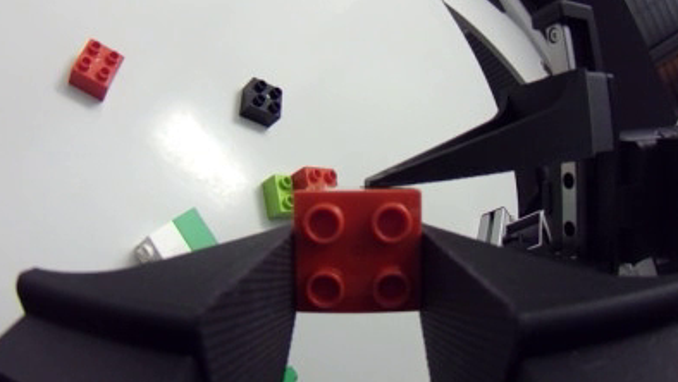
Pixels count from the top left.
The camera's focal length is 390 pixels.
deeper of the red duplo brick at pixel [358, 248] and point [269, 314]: the red duplo brick at pixel [358, 248]
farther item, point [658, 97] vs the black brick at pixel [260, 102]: point [658, 97]
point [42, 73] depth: 207 mm
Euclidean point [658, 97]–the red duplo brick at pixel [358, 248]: 2098 mm
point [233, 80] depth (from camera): 330 mm
